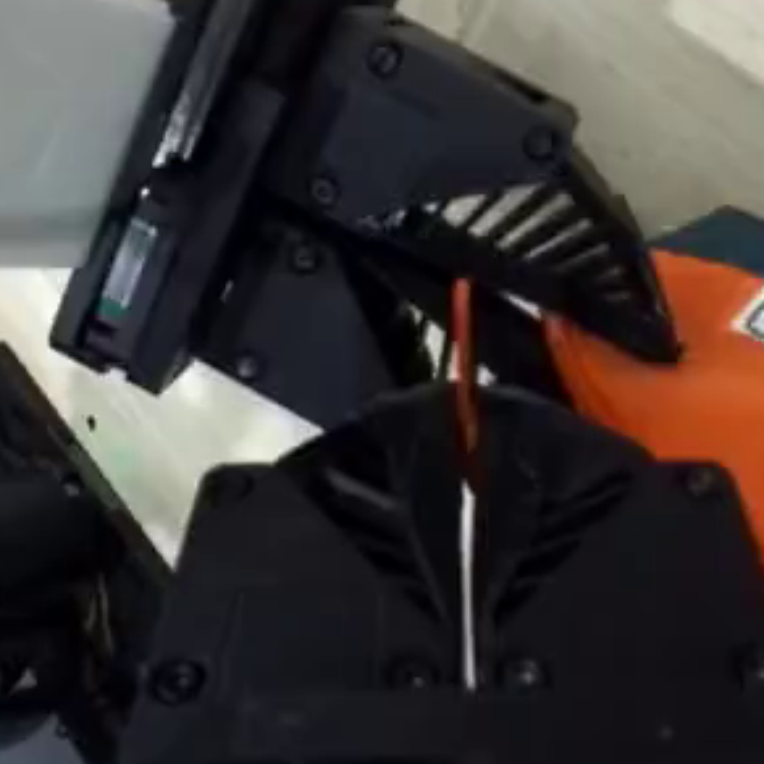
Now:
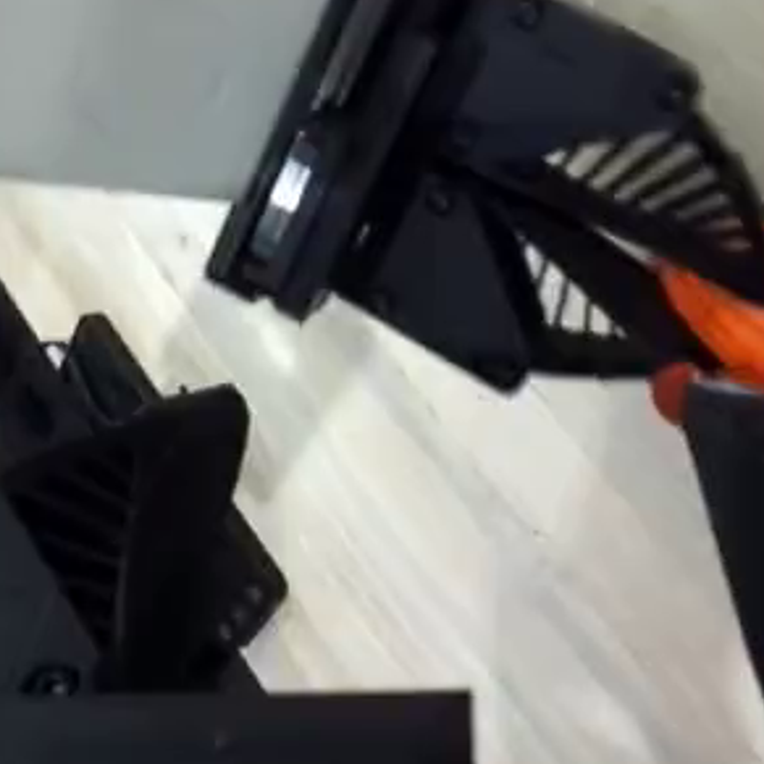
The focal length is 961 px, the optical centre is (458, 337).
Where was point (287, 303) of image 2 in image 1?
[140, 373]
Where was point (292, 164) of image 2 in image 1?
[137, 224]
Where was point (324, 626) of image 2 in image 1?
hidden
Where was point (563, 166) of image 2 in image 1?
[438, 215]
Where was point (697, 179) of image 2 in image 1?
[575, 229]
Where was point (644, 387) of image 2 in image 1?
hidden
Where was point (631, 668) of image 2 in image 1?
hidden
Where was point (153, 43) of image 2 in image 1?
out of view
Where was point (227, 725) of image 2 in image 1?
on the gripper
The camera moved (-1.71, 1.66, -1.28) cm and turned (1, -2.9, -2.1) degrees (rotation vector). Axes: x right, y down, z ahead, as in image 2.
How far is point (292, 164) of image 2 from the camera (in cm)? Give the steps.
In image 1: (137, 224)
Lens distortion: small
With the camera's turn undone = (137, 224) rotated by (-1, 2.9, 2.1) degrees = (195, 232)
Disparity in x = 195 - 292 = -97 px
Pixels from centre = 195 - 458 = -263 px
Depth = (focal length × move right - pixels from centre × move ahead) / disparity = (961 × (-1.71) - (-263) × (-1.28)) / (-97) = (-1643.31 - 336.64) / (-97) = -1979.95 / (-97) = 20.4 cm
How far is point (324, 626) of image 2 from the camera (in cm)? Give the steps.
In image 1: hidden, so can't triangulate
Depth by eye ≈ 48.4 cm
